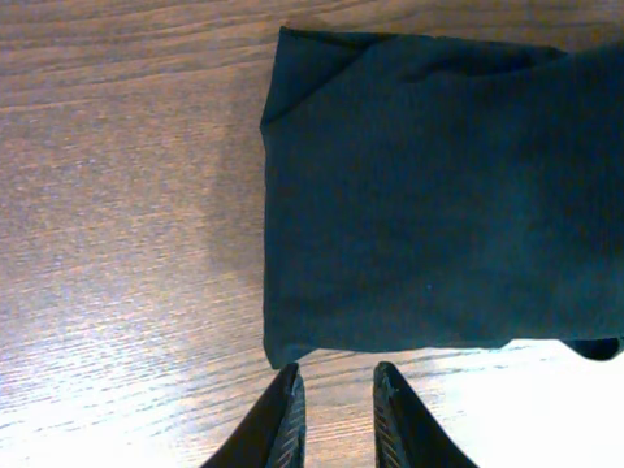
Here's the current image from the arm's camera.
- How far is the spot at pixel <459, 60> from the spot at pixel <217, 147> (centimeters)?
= 10.8
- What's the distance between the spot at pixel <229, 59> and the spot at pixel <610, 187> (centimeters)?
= 16.6
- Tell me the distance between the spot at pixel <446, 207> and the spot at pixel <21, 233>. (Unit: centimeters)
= 18.6
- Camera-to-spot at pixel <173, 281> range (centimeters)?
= 20.5
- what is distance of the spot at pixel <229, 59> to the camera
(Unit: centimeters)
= 18.2
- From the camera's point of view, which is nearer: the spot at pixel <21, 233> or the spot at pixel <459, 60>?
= spot at pixel <459, 60>
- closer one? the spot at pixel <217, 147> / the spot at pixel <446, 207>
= spot at pixel <446, 207>
